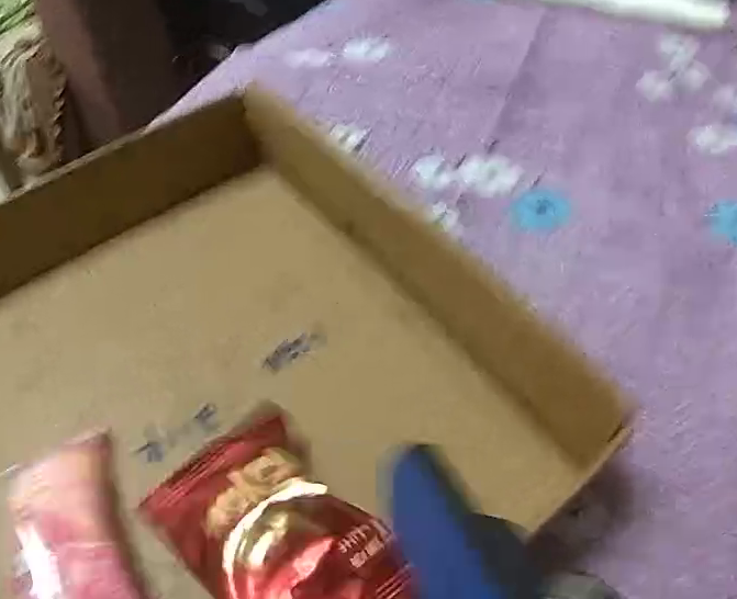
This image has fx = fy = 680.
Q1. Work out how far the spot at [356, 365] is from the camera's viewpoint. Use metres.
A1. 0.220

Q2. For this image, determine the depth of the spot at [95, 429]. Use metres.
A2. 0.205

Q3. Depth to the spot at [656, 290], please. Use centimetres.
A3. 23.4

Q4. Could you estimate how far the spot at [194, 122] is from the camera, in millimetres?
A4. 266

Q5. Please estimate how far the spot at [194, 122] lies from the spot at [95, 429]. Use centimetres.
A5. 13.3

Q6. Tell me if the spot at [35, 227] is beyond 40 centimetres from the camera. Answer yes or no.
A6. No

